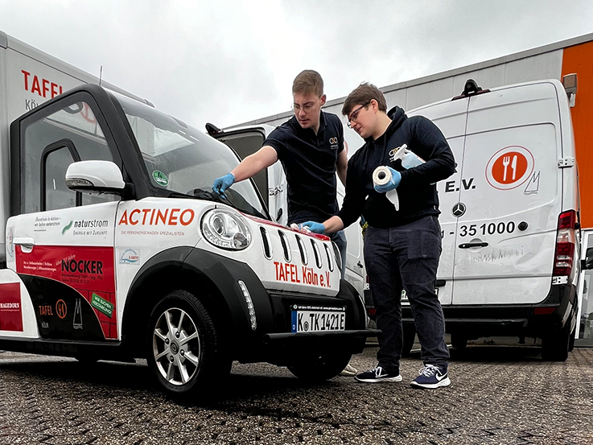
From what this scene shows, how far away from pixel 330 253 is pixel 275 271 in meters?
0.60

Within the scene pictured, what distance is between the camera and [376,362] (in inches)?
181

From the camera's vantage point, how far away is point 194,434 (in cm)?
184

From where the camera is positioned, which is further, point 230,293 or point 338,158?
point 338,158

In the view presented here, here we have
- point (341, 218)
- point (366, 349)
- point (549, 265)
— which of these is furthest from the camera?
point (366, 349)

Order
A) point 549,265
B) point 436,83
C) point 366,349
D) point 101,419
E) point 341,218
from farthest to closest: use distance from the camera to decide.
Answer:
point 436,83 > point 366,349 > point 549,265 > point 341,218 > point 101,419

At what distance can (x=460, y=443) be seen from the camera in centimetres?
180

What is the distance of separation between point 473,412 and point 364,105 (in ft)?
5.70

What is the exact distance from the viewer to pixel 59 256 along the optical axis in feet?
9.55

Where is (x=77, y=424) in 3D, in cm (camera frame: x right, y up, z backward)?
(-88, -81, -196)

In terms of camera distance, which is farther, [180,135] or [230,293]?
[180,135]

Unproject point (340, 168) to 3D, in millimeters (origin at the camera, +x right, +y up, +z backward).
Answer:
(302, 373, -3512)

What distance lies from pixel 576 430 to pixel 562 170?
2.99 meters

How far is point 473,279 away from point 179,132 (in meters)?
2.99

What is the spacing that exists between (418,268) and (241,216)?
42.6 inches

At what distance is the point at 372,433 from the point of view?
1.89m

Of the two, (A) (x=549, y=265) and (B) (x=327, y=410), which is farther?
(A) (x=549, y=265)

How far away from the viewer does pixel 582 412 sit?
238cm

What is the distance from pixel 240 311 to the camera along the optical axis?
217 cm

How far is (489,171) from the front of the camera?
482 centimetres

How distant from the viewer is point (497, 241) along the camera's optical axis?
464cm

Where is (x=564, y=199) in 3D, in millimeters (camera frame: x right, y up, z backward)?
(2254, 190, -4436)

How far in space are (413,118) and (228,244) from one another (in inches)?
57.1
